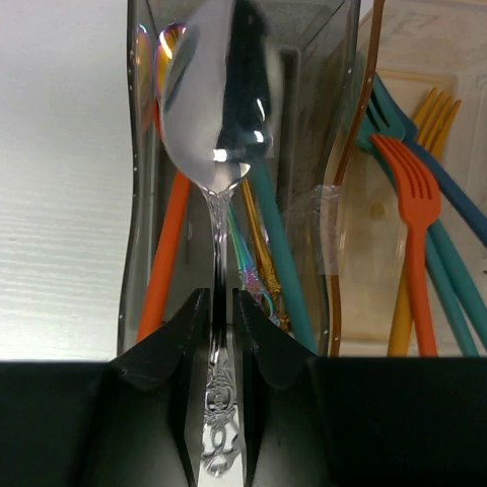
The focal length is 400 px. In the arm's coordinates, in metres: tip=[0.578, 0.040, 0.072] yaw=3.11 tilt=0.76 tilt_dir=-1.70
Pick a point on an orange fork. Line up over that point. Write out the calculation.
Orange fork: pixel (416, 203)
Going straight down, the gripper lands at: (219, 297)
Error right in the picture ≈ 0.084 m
Error up in the picture ≈ 0.035 m
Picture right, in the arm's axes = (cos(yaw), sin(yaw)) = (cos(3.11), sin(3.11)) = (-1.000, 0.032)
Picture up, in the arm's axes = (-sin(yaw), cos(yaw)) = (-0.032, -1.000)
Move = error right × picture right + error up × picture up = 0.084 × (-1.000, 0.032) + 0.035 × (-0.032, -1.000) = (-0.085, -0.032) m
Target = tip + move = (0.578, 0.040) + (-0.085, -0.032) = (0.493, 0.008) m
Distance to move = √((-0.085)² + (-0.032)²) = 0.091 m
Lined up before moving (within 0.02 m)? 0.091 ≥ 0.02, so no
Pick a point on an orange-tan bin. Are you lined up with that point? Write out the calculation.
Orange-tan bin: pixel (355, 255)
Going straight down, the gripper lands at: (219, 297)
Error right in the picture ≈ 0.079 m
Error up in the picture ≈ 0.006 m
Picture right, in the arm's axes = (cos(yaw), sin(yaw)) = (cos(3.11), sin(3.11)) = (-1.000, 0.032)
Picture up, in the arm's axes = (-sin(yaw), cos(yaw)) = (-0.032, -1.000)
Move = error right × picture right + error up × picture up = 0.079 × (-1.000, 0.032) + 0.006 × (-0.032, -1.000) = (-0.079, -0.003) m
Target = tip + move = (0.578, 0.040) + (-0.079, -0.003) = (0.499, 0.037) m
Distance to move = √((-0.079)² + (-0.003)²) = 0.079 m
Lined up (within 0.02 m)? 0.079 ≥ 0.02, so no
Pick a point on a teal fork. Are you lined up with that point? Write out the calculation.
Teal fork: pixel (386, 113)
Going straight down, the gripper lands at: (219, 297)
Error right in the picture ≈ 0.086 m
Error up in the picture ≈ 0.078 m
Picture right, in the arm's axes = (cos(yaw), sin(yaw)) = (cos(3.11), sin(3.11)) = (-1.000, 0.032)
Picture up, in the arm's axes = (-sin(yaw), cos(yaw)) = (-0.032, -1.000)
Move = error right × picture right + error up × picture up = 0.086 × (-1.000, 0.032) + 0.078 × (-0.032, -1.000) = (-0.088, -0.075) m
Target = tip + move = (0.578, 0.040) + (-0.088, -0.075) = (0.490, -0.035) m
Distance to move = √((-0.088)² + (-0.075)²) = 0.116 m
Lined up (within 0.02 m)? 0.116 ≥ 0.02, so no
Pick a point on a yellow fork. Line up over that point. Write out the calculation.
Yellow fork: pixel (436, 113)
Going straight down, the gripper lands at: (219, 297)
Error right in the picture ≈ 0.119 m
Error up in the picture ≈ 0.081 m
Picture right, in the arm's axes = (cos(yaw), sin(yaw)) = (cos(3.11), sin(3.11)) = (-1.000, 0.032)
Picture up, in the arm's axes = (-sin(yaw), cos(yaw)) = (-0.032, -1.000)
Move = error right × picture right + error up × picture up = 0.119 × (-1.000, 0.032) + 0.081 × (-0.032, -1.000) = (-0.122, -0.077) m
Target = tip + move = (0.578, 0.040) + (-0.122, -0.077) = (0.456, -0.037) m
Distance to move = √((-0.122)² + (-0.077)²) = 0.144 m
Lined up before moving (within 0.02 m)? 0.144 ≥ 0.02, so no
